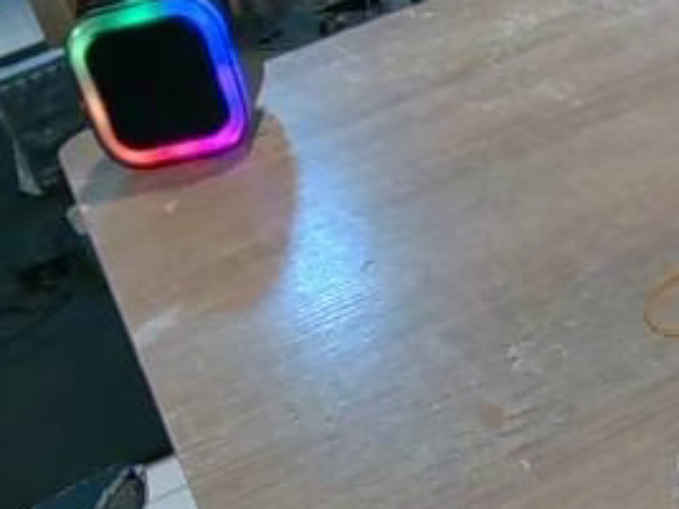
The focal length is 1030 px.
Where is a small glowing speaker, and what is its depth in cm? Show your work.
Position in the image: (163, 64)
Opposite edges: (69, 60), (238, 8)
Size in the image = √((238 - 69)² + (60 - 8)²) = 177 px
Real size ≈ 8.7 cm
Depth = focal length × real size / size in the image = 1030 × 8.7 / 177 = 50.6 cm
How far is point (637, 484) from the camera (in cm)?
26.7
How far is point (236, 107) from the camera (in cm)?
51.0
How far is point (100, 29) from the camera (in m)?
0.497
